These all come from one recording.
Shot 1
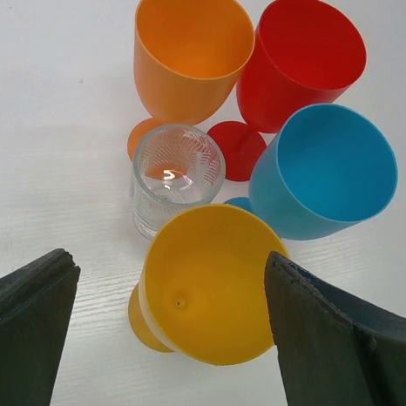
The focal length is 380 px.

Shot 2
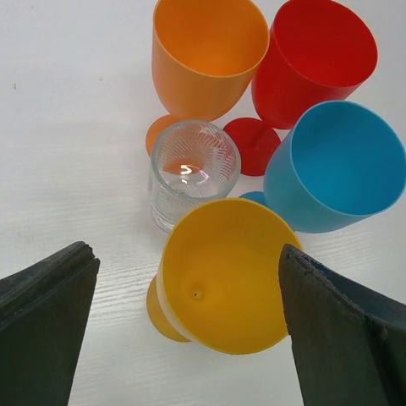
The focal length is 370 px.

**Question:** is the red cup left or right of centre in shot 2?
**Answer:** Right.

